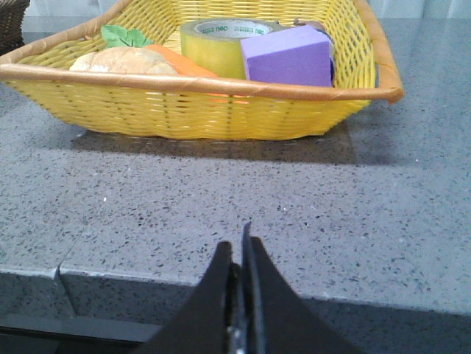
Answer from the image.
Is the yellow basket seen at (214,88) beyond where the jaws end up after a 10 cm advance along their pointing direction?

yes

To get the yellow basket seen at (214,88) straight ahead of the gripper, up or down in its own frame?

up

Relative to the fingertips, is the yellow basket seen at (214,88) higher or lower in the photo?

higher

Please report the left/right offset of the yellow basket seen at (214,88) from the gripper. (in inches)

0.6 in left

